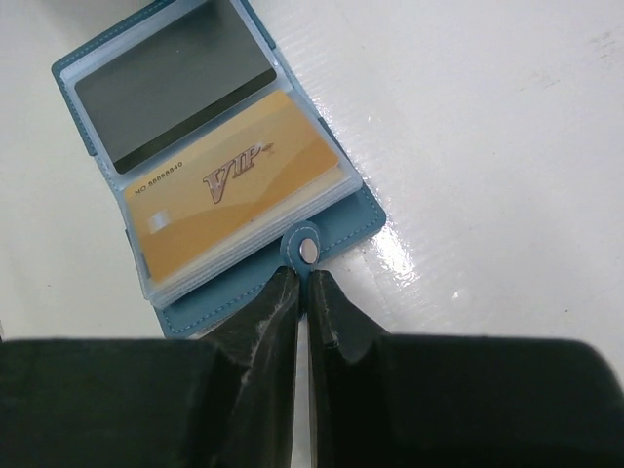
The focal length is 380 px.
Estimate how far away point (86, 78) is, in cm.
18.4
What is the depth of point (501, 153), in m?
0.169
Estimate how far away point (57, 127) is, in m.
0.184
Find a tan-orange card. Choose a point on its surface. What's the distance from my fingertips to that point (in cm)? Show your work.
Where the fingertips would meet: at (304, 283), depth ≈ 14.9 cm
Tan-orange card: at (224, 180), depth ≈ 14.9 cm
Forward = object depth - fingertip depth = 14.9 - 14.9 = 0.0 cm
Right of the fingertips ≈ -3.1 cm
Down from the fingertips ≈ -4.0 cm
Distance = √(forward² + right² + down²) = √(0.0² + (-3.1)² + (-4.0)²) = 5.1 cm
